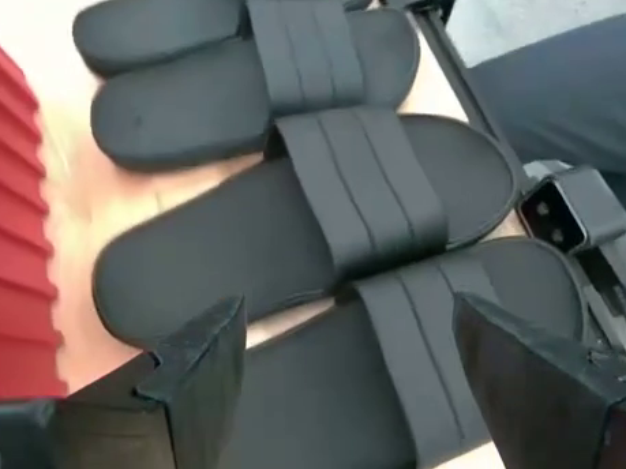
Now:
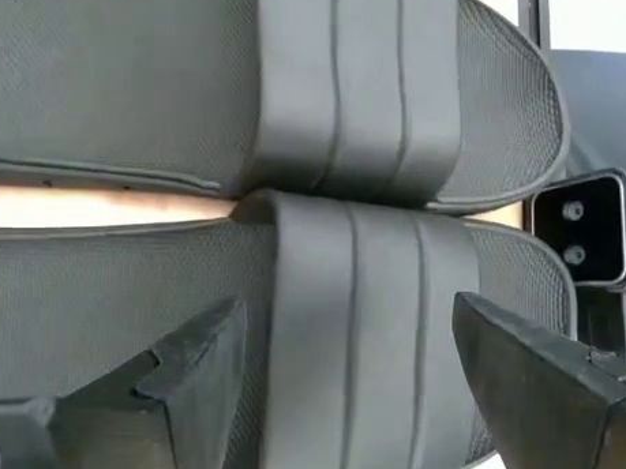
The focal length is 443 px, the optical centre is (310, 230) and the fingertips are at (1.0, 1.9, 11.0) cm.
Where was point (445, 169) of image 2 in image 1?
[443, 225]
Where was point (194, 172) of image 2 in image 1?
[306, 288]
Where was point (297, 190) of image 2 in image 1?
[366, 274]
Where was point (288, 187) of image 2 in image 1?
[361, 274]
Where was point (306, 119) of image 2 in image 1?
[352, 237]
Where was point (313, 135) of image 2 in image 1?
[359, 243]
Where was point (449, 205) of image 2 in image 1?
[459, 241]
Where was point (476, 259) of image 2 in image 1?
[485, 272]
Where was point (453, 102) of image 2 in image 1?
[429, 187]
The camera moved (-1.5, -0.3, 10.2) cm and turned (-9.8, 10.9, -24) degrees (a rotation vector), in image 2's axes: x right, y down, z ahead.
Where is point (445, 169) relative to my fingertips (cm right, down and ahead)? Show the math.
Match in image 1: (443, 225)
Lens distortion: small
With the camera's turn undone = (443, 225) rotated by (9.8, -10.9, 24) degrees = (364, 188)
Parallax in x = 364 - 445 = -81 px
Pixels from centre = 364 - 310 = 54 px
Depth = (focal length * move right - pixels from centre * move ahead) / parallax = (443 * (-1.5) - 54 * 10.2) / (-81) = (-664.5 - 550.8) / (-81) = -1215.3 / (-81) = 15.0 cm
Right of the camera = (x - centre x) * depth / focal length = (445 - 310) * 15.0 / 443 = 4.6 cm
Down from the camera = (y - centre y) * depth / focal length = (169 - 230) * 15.0 / 443 = -2.1 cm
From the fingertips = (right, down, depth) - fingertips = (4.6, -2.1, 15.0) - (1.0, 1.9, 11.0) = (3.6, -4.0, 4.0) cm
Would closing now pinch that exact spot? no
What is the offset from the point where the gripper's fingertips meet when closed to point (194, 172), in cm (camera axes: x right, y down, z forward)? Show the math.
Match in image 1: (306, 288)
Lens distortion: small
With the camera's turn undone = (306, 288) rotated by (9.8, -10.9, 24) degrees = (215, 190)
Parallax in x = 215 - 194 = 21 px
Pixels from centre = 215 - 310 = -95 px
Depth = (focal length * move right - pixels from centre * move ahead) / parallax = (443 * (-1.5) - (-95) * 10.2) / 21 = (-664.5 - (-969)) / 21 = 304.5 / 21 = 14.5 cm
Right of the camera = (x - centre x) * depth / focal length = (194 - 310) * 14.5 / 443 = -3.8 cm
Down from the camera = (y - centre y) * depth / focal length = (172 - 230) * 14.5 / 443 = -1.9 cm
From the fingertips = (right, down, depth) - fingertips = (-3.8, -1.9, 14.5) - (1.0, 1.9, 11.0) = (-4.8, -3.8, 3.5) cm
Would closing now pinch that exact spot? no
